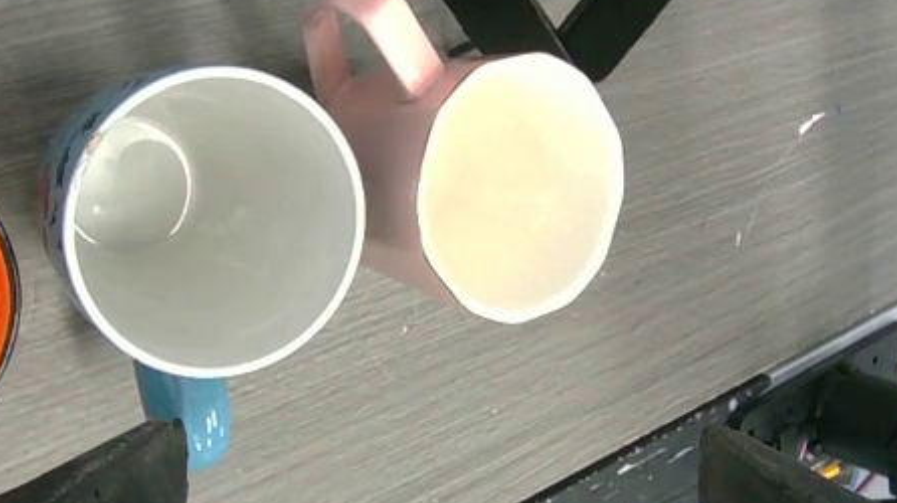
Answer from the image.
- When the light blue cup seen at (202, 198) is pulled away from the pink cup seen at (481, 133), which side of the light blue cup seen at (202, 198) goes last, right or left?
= right
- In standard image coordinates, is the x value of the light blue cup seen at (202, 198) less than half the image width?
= yes
